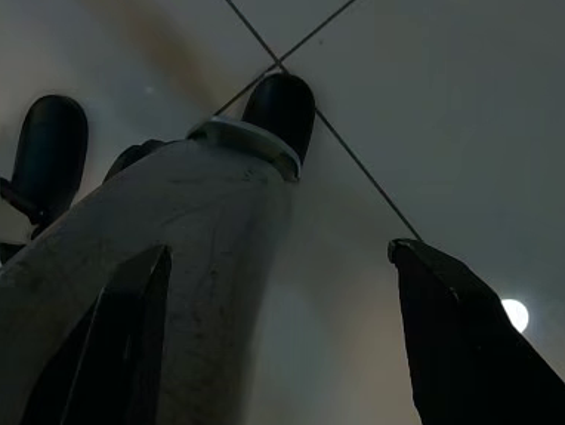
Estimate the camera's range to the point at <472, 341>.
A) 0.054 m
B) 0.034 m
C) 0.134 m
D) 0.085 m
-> D
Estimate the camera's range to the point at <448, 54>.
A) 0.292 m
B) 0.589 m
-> B
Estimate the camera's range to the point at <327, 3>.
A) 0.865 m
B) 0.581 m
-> B
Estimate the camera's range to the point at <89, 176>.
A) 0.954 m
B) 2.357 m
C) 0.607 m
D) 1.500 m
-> C
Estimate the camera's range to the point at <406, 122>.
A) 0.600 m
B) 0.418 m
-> A
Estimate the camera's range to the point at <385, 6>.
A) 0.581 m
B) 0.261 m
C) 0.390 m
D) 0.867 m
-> A
